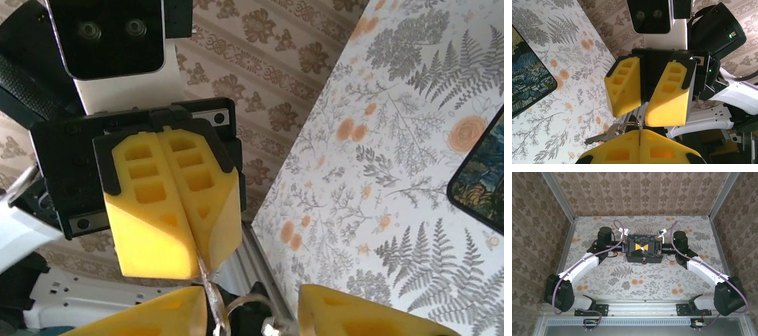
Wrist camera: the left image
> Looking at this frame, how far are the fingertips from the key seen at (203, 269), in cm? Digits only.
2
